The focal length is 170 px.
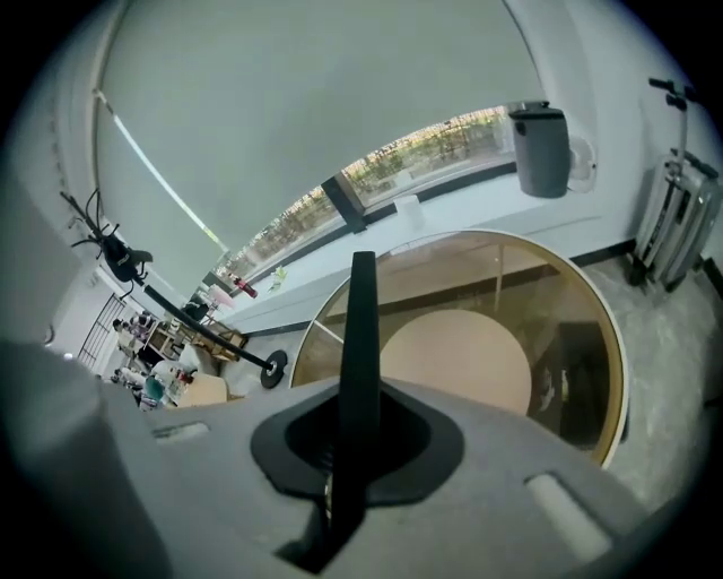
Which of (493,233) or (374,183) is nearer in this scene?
(493,233)

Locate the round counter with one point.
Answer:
(531, 283)

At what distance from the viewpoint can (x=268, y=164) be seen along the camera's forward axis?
0.575 meters

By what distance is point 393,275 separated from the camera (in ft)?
1.642

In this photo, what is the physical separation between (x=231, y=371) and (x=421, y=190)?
227.9 cm

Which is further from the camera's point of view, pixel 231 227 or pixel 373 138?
pixel 231 227

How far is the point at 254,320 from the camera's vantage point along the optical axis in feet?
4.165

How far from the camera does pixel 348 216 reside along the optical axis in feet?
2.584

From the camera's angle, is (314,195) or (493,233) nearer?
(493,233)

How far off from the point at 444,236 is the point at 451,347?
0.318 metres

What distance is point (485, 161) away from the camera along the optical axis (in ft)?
1.930

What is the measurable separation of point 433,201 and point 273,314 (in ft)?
3.903

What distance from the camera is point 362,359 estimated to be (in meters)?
0.082

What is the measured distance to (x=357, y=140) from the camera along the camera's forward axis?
1.633ft

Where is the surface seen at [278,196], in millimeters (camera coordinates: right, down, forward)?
(-384, -421, 684)

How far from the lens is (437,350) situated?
0.475 meters

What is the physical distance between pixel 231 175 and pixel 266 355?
4.482 feet

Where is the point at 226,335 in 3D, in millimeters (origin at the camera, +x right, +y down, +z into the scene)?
(-1584, 558, 1649)
